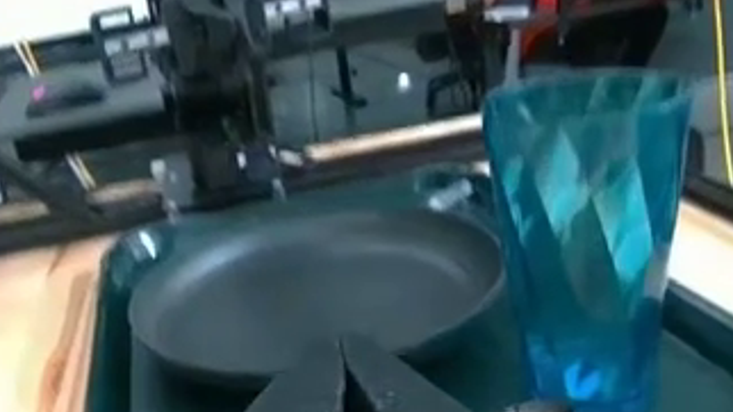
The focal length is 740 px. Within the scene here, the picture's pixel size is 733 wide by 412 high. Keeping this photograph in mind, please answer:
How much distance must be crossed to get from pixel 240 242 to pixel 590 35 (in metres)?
2.532

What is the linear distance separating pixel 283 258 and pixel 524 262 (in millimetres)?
280

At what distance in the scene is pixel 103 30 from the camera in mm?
572

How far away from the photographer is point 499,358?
17.55 inches

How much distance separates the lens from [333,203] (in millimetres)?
724

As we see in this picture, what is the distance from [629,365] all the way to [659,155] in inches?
4.24

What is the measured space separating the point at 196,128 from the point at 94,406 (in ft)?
1.223

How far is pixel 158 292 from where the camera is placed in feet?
1.771

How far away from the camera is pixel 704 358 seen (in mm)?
425

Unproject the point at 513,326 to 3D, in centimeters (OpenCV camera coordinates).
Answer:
(9.0, 7.6, 47.6)

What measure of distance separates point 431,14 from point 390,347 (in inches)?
31.83

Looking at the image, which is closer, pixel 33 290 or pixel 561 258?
pixel 561 258

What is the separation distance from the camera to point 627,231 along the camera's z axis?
1.117 ft

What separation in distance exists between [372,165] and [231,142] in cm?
16.5

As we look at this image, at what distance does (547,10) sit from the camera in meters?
2.488

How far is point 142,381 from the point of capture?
0.462 meters

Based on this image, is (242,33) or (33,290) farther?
(33,290)

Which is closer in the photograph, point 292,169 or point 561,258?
point 561,258

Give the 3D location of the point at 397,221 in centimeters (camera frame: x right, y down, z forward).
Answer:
(2.3, 1.4, 61.3)

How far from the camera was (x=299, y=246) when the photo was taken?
61.7 centimetres

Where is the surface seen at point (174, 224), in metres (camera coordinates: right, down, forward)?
(-0.189, 0.018, 0.710)

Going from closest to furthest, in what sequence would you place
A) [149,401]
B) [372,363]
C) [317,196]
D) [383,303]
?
[372,363]
[149,401]
[383,303]
[317,196]

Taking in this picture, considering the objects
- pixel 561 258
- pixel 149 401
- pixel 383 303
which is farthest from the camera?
pixel 383 303
